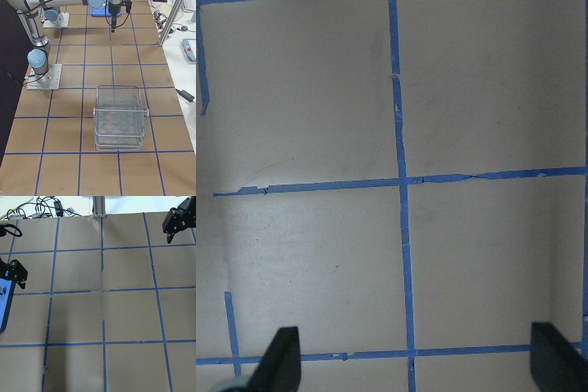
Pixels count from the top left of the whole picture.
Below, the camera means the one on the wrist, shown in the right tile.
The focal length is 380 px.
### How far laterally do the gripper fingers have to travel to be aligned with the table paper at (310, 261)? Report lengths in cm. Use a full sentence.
Relative to the jaws, the side-to-side position of the table paper at (310, 261) is 11.2 cm left.

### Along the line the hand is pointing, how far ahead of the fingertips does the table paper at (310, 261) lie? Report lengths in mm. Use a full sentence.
Counting only the direction the gripper points, the table paper at (310, 261) is ahead of the jaw tips by 344 mm.

